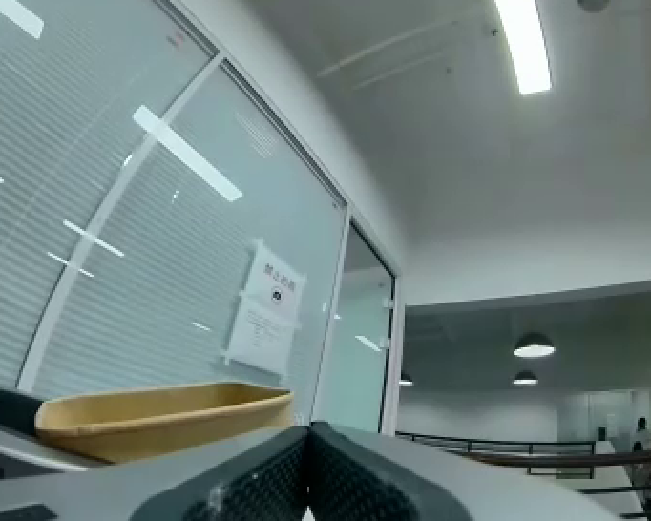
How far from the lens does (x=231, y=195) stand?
103.8 centimetres

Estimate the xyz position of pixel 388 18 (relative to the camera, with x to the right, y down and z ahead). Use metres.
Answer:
(0.465, -1.741, 1.743)

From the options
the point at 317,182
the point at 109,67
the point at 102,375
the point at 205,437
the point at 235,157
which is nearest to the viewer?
the point at 205,437

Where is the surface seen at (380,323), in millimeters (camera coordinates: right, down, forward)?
(414, 466, 2096)

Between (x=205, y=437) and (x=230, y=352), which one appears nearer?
(x=205, y=437)

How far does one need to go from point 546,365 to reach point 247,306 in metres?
5.12

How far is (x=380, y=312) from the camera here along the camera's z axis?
2.13 meters

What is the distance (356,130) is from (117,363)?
6.982 feet

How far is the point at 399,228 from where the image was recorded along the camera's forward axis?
2.55m

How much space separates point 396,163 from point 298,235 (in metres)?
1.89

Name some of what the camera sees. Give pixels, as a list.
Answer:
- container (168, 413)

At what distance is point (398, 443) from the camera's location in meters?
0.09

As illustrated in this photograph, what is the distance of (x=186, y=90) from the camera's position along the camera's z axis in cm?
91.2

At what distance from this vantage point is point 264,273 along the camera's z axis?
1100 millimetres

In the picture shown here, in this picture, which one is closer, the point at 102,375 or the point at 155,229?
the point at 102,375

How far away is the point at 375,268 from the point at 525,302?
1.24 metres

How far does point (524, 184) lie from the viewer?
2.37 metres

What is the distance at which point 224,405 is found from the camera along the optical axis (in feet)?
0.78
